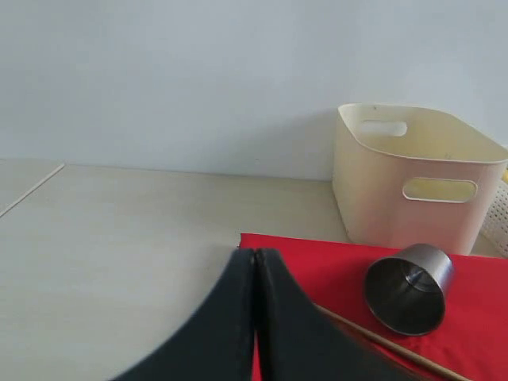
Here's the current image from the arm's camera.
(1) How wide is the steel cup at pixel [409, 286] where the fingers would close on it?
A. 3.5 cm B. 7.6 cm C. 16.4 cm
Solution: B. 7.6 cm
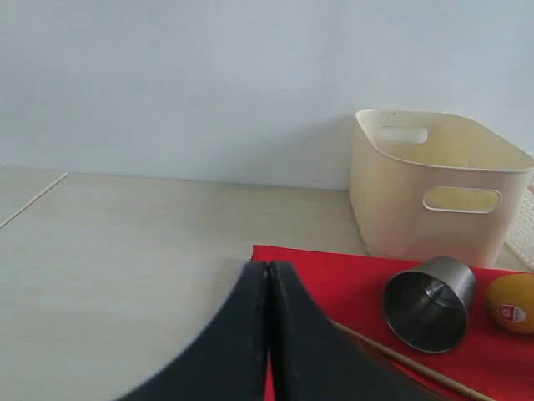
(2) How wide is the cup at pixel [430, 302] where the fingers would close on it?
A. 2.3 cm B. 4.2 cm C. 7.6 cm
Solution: C. 7.6 cm
